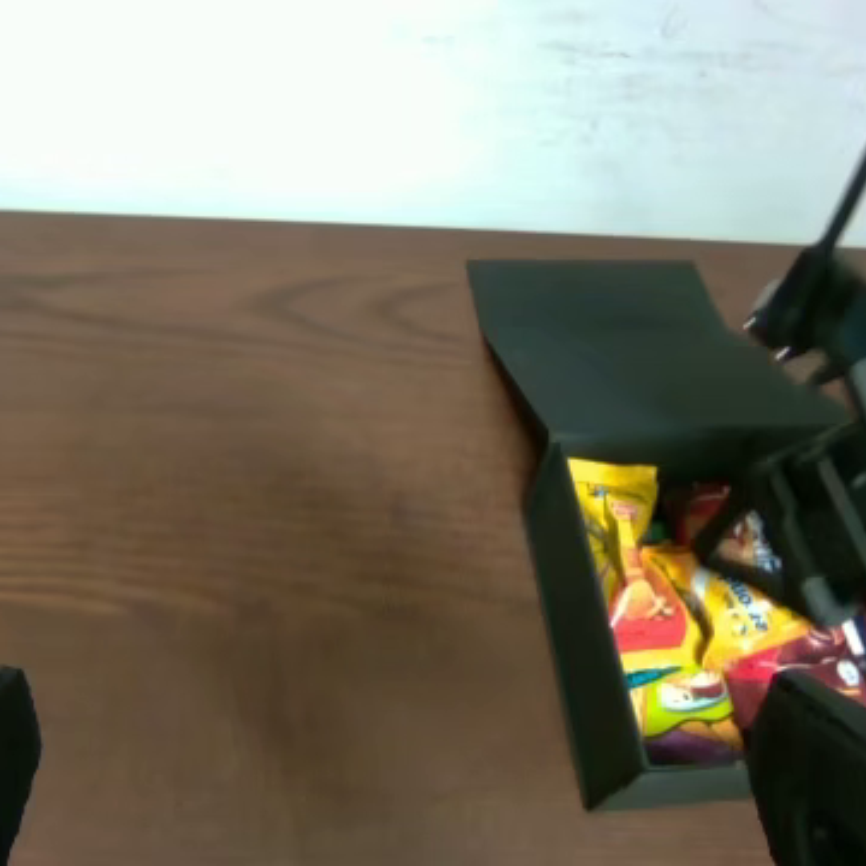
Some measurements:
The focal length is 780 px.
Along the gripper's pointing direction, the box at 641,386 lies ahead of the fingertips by 40cm.
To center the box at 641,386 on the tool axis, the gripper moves 16cm right and 12cm down.
